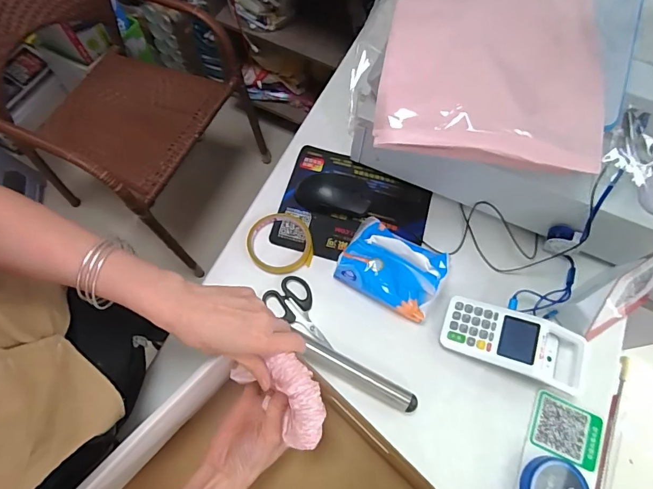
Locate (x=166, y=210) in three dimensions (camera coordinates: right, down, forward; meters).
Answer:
(-0.653, -0.141, 1.682)

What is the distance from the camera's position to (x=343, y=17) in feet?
3.834

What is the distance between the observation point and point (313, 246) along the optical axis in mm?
594

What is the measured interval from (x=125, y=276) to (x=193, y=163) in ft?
4.486

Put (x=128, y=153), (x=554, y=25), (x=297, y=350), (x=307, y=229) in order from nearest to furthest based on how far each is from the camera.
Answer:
(x=297, y=350), (x=554, y=25), (x=307, y=229), (x=128, y=153)

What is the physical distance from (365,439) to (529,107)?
41.2 cm

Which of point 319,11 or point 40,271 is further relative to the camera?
point 319,11

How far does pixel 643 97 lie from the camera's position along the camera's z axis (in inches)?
18.52

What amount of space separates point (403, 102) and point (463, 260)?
25.4cm

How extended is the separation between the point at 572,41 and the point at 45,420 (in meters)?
0.647

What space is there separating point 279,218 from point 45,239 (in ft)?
1.042

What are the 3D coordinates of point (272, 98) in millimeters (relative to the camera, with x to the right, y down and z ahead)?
(-191, -513, 1454)

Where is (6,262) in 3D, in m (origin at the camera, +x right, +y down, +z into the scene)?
(-0.255, 0.015, 0.325)

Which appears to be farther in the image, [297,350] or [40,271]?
[297,350]

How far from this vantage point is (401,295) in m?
0.531

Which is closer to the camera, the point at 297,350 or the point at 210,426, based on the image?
the point at 297,350

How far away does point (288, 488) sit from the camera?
0.473 m

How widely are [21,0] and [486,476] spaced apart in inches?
51.95

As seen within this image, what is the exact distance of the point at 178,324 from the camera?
1.229 ft

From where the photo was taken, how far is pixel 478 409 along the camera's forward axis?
519 millimetres

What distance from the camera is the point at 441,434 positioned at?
51.0 cm

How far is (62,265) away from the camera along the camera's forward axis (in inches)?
13.30

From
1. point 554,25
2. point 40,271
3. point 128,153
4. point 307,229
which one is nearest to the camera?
point 40,271
